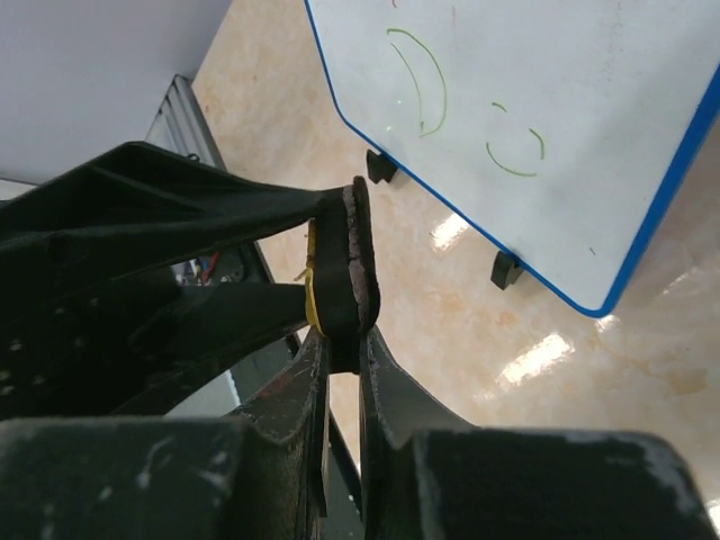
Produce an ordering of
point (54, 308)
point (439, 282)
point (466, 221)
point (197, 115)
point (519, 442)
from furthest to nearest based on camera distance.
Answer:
point (197, 115), point (439, 282), point (466, 221), point (54, 308), point (519, 442)

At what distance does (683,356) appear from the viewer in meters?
0.252

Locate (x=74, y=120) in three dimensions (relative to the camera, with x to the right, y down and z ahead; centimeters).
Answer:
(-46.6, -25.0, 71.2)

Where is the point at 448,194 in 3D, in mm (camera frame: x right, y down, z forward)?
(66, -59, 329)

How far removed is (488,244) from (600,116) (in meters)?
0.167

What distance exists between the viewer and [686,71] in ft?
0.455

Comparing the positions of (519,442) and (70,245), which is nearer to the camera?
(519,442)

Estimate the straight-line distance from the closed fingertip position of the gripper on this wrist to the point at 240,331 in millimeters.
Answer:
48

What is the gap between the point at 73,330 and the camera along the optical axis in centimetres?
15.3

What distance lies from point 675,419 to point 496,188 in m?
0.170

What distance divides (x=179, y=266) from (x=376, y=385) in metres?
0.631

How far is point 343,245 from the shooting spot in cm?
14.6

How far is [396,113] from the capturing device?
0.322 metres

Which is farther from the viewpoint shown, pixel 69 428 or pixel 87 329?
pixel 87 329

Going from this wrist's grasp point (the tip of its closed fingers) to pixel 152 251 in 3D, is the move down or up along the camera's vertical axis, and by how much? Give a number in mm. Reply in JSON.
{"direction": "up", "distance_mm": 27}

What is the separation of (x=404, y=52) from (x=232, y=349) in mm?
206

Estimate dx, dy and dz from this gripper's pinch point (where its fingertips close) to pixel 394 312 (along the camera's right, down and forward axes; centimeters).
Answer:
(3.5, 1.4, 24.8)

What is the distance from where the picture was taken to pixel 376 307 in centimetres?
13.0

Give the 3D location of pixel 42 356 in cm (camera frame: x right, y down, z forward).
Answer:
(-10.3, 2.7, 14.2)

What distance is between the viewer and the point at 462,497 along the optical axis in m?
0.031

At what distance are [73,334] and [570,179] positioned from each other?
0.220m

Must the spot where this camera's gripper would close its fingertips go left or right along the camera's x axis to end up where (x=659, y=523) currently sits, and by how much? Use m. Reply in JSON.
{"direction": "right", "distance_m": 0.025}

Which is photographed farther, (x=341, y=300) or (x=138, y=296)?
(x=138, y=296)

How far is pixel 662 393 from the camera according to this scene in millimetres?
258

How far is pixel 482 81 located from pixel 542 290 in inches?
6.05

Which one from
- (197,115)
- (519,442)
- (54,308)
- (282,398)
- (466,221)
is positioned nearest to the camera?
(519,442)

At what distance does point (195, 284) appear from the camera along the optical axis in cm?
63.1
